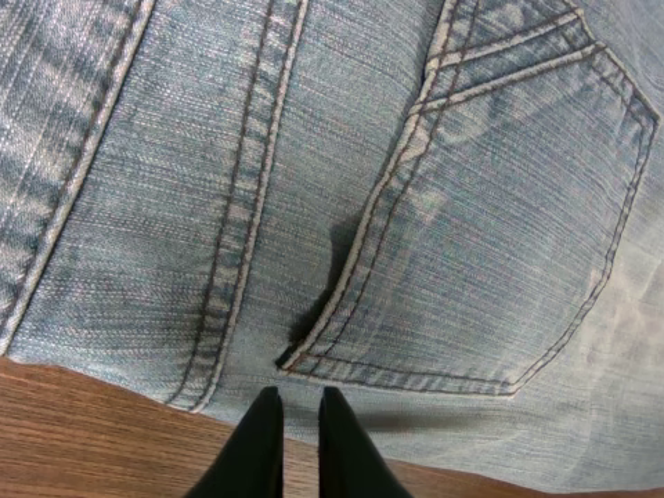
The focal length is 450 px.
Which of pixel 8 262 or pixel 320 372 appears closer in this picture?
pixel 8 262

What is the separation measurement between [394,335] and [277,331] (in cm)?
4.2

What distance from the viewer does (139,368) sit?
0.340 feet

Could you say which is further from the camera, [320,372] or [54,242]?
[320,372]

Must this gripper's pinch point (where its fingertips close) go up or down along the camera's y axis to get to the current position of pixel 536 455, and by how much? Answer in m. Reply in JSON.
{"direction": "down", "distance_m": 0.064}

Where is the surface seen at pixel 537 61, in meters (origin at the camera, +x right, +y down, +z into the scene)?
(0.062, -0.057, 0.139)

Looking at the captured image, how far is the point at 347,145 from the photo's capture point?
0.380 ft

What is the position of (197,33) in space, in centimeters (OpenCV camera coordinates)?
(-2.8, -4.5, 9.3)

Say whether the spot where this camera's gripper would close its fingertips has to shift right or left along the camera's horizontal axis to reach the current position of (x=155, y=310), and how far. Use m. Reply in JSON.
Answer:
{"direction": "left", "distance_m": 0.034}

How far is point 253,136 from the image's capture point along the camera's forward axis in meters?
0.103

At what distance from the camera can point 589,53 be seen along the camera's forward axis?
0.148 metres

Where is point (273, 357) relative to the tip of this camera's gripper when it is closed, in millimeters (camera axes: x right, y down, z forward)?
(-10, -4, 28)

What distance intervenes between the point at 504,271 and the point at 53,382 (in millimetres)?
149

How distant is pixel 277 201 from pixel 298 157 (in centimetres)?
1.2

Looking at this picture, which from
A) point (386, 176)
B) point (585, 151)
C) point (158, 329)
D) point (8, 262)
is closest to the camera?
point (8, 262)

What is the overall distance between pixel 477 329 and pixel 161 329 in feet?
0.360

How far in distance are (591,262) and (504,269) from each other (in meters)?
0.052

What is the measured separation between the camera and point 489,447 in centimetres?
19.8

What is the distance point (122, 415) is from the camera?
139mm

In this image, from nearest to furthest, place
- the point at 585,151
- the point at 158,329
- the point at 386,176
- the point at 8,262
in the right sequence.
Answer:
1. the point at 8,262
2. the point at 158,329
3. the point at 386,176
4. the point at 585,151

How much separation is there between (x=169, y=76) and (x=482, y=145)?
0.091 m

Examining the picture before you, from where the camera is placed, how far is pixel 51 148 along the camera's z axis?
8.2 cm

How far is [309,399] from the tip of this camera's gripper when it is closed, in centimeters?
4.4

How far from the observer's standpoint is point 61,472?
13.5cm

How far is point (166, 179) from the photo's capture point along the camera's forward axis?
9.5 centimetres

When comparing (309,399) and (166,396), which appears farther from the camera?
(309,399)

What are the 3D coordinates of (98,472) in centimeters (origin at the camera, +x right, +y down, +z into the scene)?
(-7.6, 7.3, 14.0)
